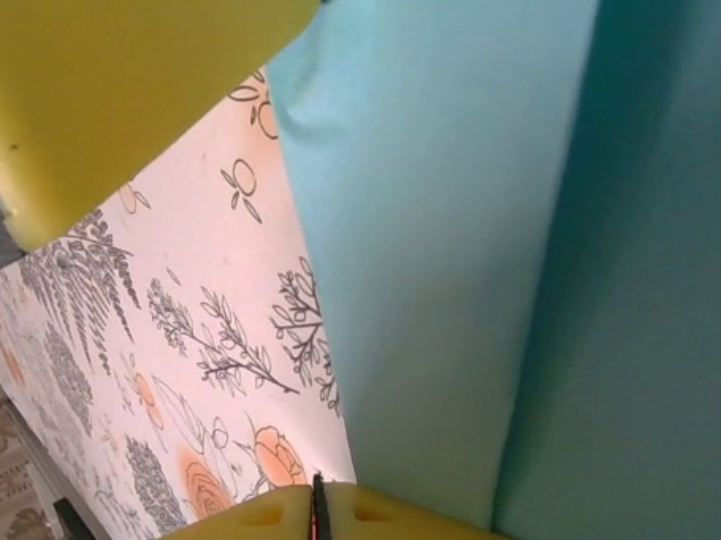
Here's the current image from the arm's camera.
What distance lies between the sheet located at (480, 212) and the tips of the gripper, in mm? Answer: 56
